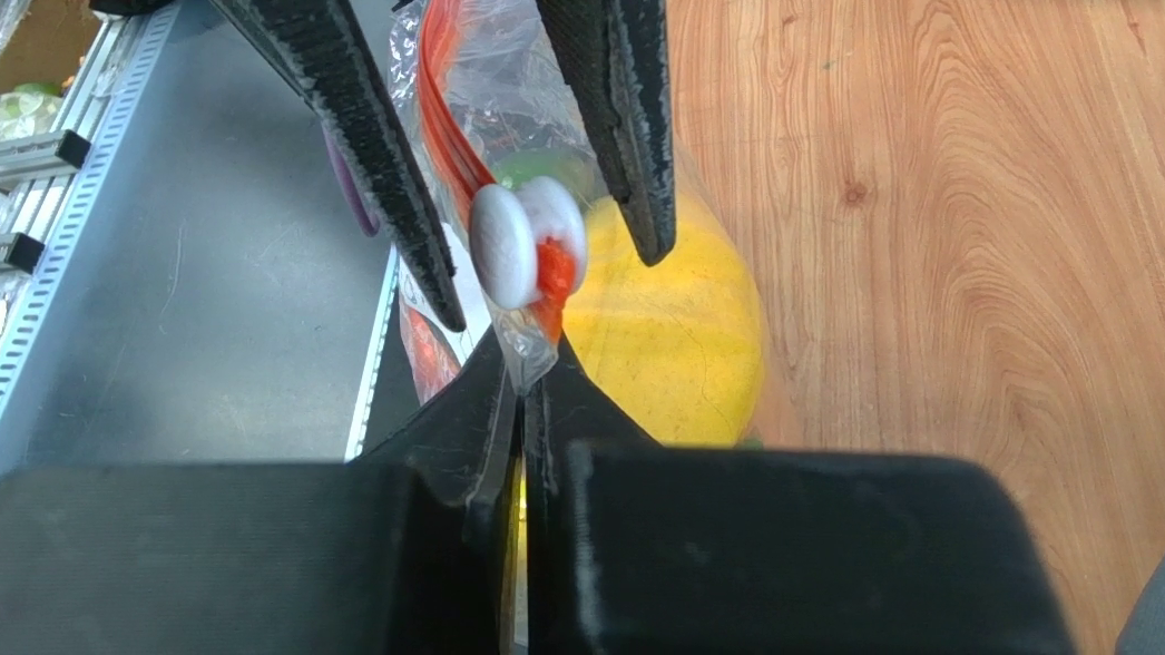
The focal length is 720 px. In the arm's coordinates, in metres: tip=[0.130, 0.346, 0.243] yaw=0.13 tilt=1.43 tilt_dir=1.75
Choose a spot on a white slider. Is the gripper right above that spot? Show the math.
White slider: at (525, 242)
Where the gripper would land: (695, 524)
Error right in the picture ≈ 0.022 m, after correcting for the viewing angle (in raw pixels, the point is left of the landing spot)
Error up in the picture ≈ -0.015 m, after correcting for the viewing angle (in raw pixels, the point is above the landing spot)
Picture right, in the arm's axes = (cos(yaw), sin(yaw)) = (cos(0.13), sin(0.13)) = (0.992, 0.130)
Picture up, in the arm's axes = (-sin(yaw), cos(yaw)) = (-0.130, 0.992)
Move = error right × picture right + error up × picture up = 0.022 × (0.992, 0.130) + (-0.015) × (-0.130, 0.992) = (0.024, -0.012) m
New position = tip + move = (0.130, 0.346) + (0.024, -0.012) = (0.154, 0.334) m
Length of the move = √(0.024² + (-0.012)²) = 0.027 m
Lined up (within 0.02 m)? 0.027 ≥ 0.02, so no
